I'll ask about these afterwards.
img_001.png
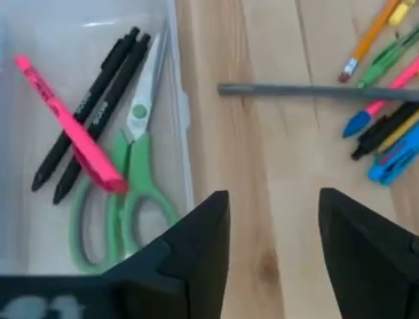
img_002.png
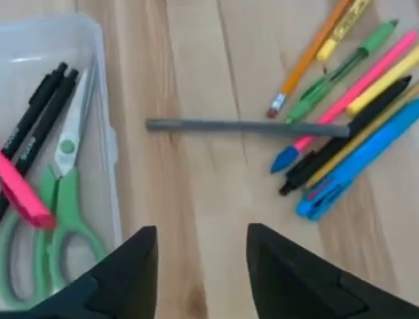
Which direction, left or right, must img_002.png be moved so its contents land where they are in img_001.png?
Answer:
right
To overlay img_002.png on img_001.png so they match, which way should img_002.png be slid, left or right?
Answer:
right
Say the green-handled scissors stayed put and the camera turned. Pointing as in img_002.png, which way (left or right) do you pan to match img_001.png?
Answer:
left
